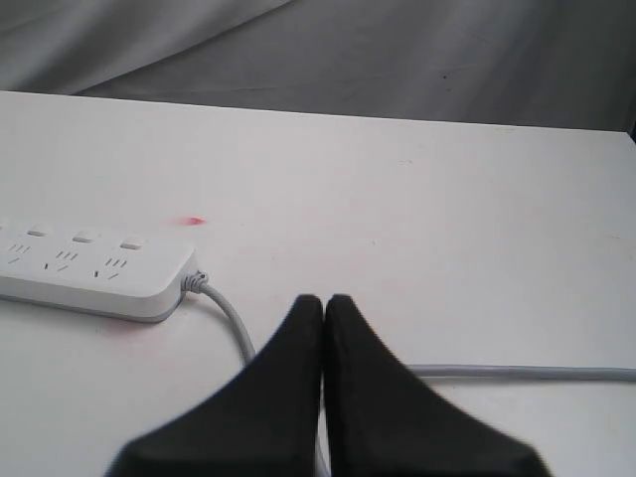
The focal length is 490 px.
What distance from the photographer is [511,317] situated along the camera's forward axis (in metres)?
0.379

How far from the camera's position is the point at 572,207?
1.677 feet

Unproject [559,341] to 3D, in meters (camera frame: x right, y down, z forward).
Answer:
(0.177, 0.090, 0.360)

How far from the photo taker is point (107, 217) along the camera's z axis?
18.93 inches

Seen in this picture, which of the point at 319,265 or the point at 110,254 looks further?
the point at 319,265

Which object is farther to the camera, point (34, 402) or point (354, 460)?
point (34, 402)

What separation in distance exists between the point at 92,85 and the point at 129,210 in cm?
90.9

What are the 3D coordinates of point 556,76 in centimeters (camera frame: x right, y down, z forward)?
(52.5, -31.1, 108.2)

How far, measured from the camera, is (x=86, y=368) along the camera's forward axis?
13.12 inches

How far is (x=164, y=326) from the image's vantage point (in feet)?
1.197

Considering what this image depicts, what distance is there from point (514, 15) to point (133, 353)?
1019 mm

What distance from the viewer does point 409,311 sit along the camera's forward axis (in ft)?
1.253

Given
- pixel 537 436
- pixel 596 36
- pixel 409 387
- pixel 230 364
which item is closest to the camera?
pixel 409 387

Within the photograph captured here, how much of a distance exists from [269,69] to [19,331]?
0.947 m

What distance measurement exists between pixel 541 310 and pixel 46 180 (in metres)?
0.509

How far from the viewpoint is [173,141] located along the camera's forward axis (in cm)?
62.9

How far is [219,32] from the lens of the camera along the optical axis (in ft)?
3.770

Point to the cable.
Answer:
[231,318]
